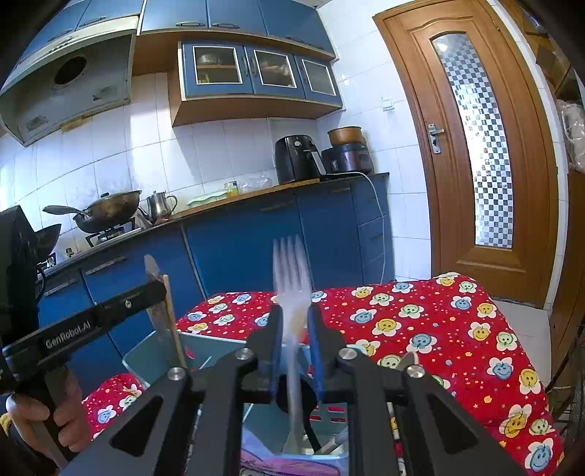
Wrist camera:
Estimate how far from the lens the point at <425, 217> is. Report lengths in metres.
Roughly 1.215 m.
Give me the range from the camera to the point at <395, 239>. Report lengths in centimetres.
Roughly 143.7 cm from the viewpoint.
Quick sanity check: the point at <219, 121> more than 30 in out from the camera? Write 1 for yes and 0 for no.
1
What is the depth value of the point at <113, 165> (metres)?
Roughly 0.809 m from the viewpoint.
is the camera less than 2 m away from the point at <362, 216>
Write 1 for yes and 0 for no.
1
